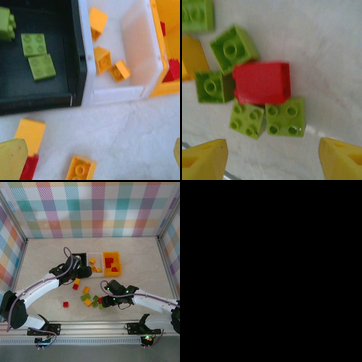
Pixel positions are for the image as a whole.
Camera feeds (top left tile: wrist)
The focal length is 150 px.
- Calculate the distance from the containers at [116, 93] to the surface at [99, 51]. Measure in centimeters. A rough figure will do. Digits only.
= 8
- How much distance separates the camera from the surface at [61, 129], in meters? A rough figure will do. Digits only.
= 0.23
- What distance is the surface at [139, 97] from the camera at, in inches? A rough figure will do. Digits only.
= 10
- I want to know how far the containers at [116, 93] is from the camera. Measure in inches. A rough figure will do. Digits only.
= 9
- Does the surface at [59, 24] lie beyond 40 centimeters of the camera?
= no
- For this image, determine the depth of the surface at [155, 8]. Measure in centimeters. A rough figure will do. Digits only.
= 23
